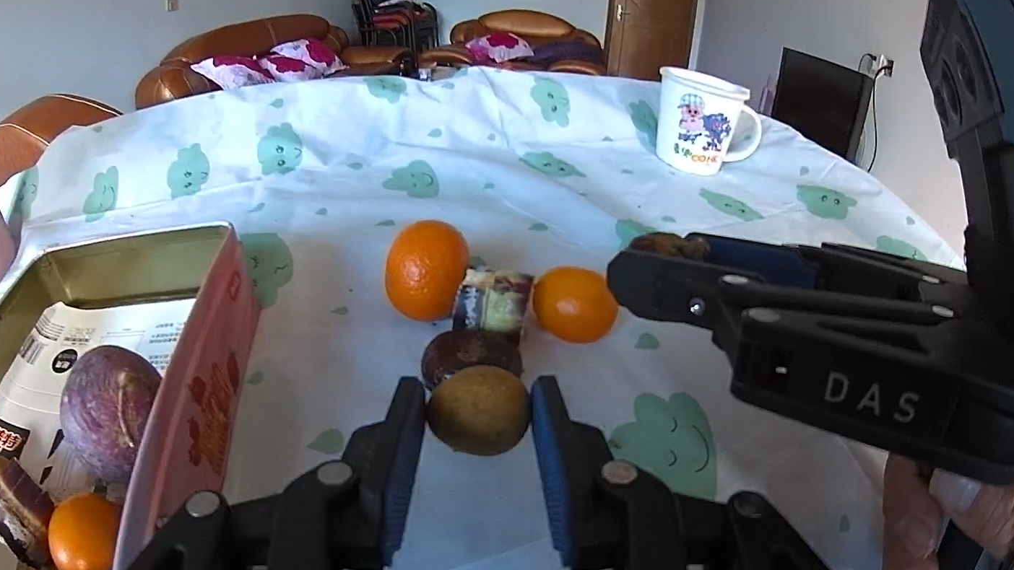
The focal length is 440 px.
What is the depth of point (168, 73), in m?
1.852
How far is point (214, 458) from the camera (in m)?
0.127
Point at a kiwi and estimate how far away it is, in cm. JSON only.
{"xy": [479, 411], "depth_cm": 11.1}
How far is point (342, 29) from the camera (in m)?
3.720
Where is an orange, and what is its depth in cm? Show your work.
Position in the image: (427, 258)
Opposite edges: (409, 317), (440, 221)
Span in pixels = √((440 − 409)² + (317 − 221)²) = 101 px
Actual span ≈ 4.5 cm
Distance = focal length × actual span ÷ span in pixels = 440 × 4.5 ÷ 101 = 19.6 cm
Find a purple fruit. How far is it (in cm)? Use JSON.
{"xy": [110, 389], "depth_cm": 10.2}
